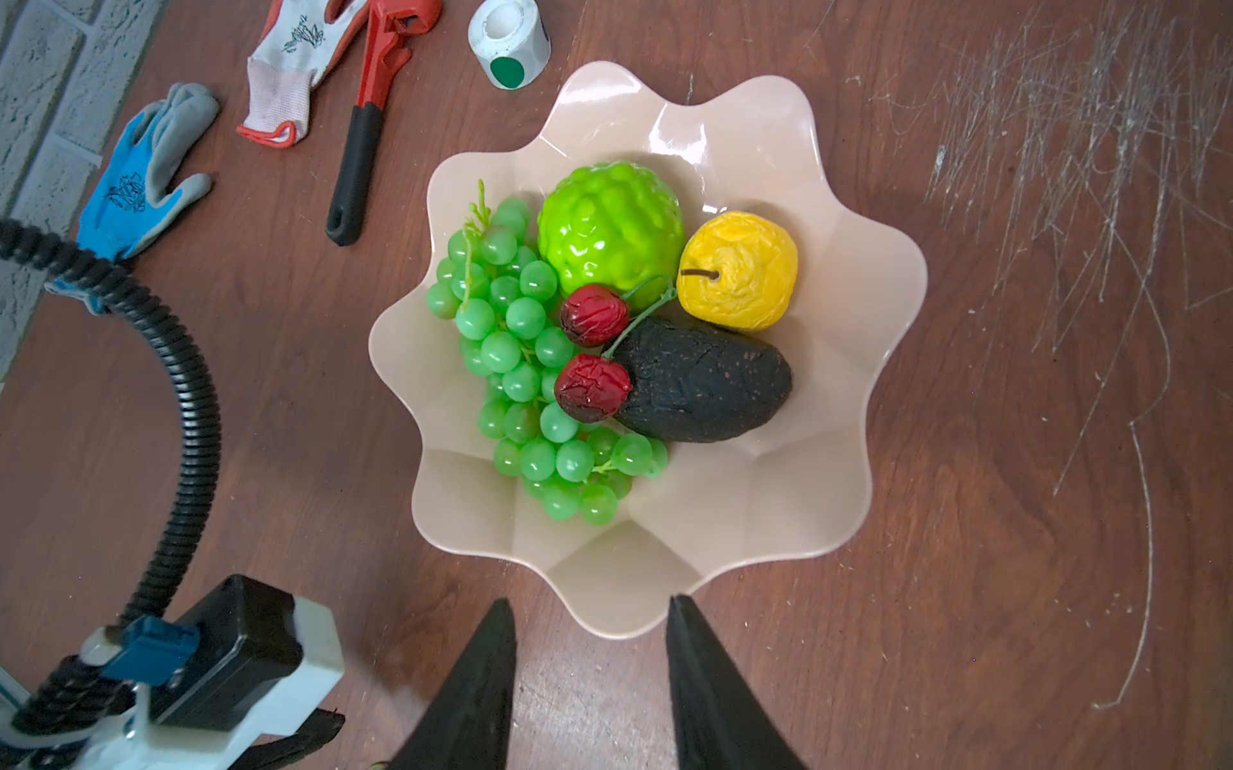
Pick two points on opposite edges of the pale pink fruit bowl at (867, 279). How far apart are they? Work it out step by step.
Actual span ≈ 23.5 cm
Edge pixels: (569, 613), (702, 103)
Apparent span = sqrt((702 - 569)^2 + (613 - 103)^2) = 527 px
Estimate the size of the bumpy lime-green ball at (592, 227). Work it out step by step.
Actual span ≈ 7.0 cm
Edge pixels: (539, 216), (682, 248)
Apparent span = sqrt((682 - 539)^2 + (248 - 216)^2) = 147 px
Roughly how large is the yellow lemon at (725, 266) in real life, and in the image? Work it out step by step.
Actual span ≈ 5.2 cm
Edge pixels: (682, 252), (794, 289)
Apparent span = sqrt((794 - 682)^2 + (289 - 252)^2) = 118 px
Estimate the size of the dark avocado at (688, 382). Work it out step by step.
Actual span ≈ 7.4 cm
Edge pixels: (614, 357), (775, 413)
Apparent span = sqrt((775 - 614)^2 + (413 - 357)^2) = 170 px
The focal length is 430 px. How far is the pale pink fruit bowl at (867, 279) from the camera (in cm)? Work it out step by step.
Distance from the camera = focal length * actual span / apparent span = 430 * 23.5 / 527 = 19.2 cm
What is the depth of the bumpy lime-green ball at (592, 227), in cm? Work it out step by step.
Distance from the camera = focal length * actual span / apparent span = 430 * 7.0 / 147 = 20.5 cm
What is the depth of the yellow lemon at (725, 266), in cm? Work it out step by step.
Distance from the camera = focal length * actual span / apparent span = 430 * 5.2 / 118 = 18.9 cm
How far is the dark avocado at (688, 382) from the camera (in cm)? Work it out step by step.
Distance from the camera = focal length * actual span / apparent span = 430 * 7.4 / 170 = 18.7 cm
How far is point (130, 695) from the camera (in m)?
0.136
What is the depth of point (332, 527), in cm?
29.7
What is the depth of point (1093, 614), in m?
0.184
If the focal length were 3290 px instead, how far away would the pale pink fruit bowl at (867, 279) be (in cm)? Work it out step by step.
Distance from the camera = focal length * actual span / apparent span = 3290 * 23.5 / 527 = 146.7 cm
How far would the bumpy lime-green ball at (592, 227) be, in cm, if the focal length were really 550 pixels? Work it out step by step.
Distance from the camera = focal length * actual span / apparent span = 550 * 7.0 / 147 = 26.2 cm
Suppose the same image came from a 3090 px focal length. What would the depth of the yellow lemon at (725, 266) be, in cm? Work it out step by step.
Distance from the camera = focal length * actual span / apparent span = 3090 * 5.2 / 118 = 136.2 cm
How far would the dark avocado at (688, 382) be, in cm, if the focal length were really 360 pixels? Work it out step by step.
Distance from the camera = focal length * actual span / apparent span = 360 * 7.4 / 170 = 15.7 cm
